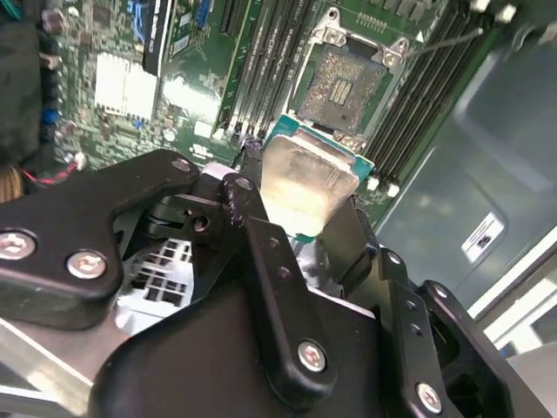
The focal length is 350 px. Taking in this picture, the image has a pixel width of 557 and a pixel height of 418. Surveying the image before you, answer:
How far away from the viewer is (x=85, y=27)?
246mm

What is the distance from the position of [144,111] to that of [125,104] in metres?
0.01

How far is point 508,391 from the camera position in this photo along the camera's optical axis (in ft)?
0.27

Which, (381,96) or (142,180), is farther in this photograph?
(381,96)

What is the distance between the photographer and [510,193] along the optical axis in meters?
0.20

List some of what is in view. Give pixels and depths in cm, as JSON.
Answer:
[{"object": "wall sticker", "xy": [481, 237], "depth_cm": 21.3}]

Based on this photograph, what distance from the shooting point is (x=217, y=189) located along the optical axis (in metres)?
0.11

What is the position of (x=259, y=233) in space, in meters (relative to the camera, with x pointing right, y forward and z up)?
(-0.004, 0.087, -0.007)

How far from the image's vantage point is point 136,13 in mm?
229

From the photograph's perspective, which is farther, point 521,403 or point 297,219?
point 297,219

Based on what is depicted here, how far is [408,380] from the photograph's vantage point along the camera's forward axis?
6.8 centimetres

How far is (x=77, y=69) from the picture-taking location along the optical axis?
0.26m

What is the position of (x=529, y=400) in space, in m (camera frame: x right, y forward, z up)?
(0.061, 0.083, -0.047)

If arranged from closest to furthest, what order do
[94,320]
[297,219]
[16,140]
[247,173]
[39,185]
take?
1. [94,320]
2. [247,173]
3. [297,219]
4. [16,140]
5. [39,185]

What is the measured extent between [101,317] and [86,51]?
262 mm

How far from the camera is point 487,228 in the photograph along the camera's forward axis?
210 millimetres

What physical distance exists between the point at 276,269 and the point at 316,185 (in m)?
0.07

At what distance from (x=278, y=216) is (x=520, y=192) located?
14.5 cm
